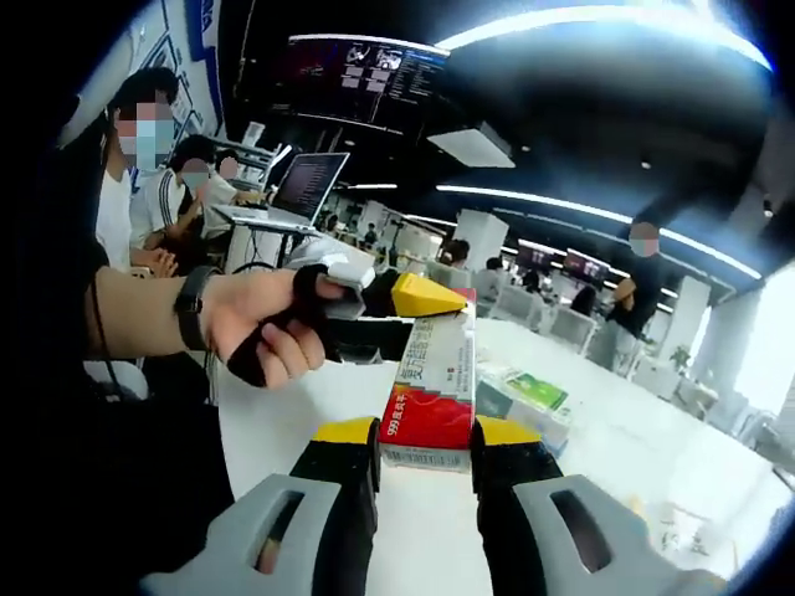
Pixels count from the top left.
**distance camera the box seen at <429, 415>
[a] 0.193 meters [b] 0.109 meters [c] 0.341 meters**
b

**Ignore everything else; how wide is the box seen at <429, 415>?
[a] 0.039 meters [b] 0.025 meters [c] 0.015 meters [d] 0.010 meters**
a

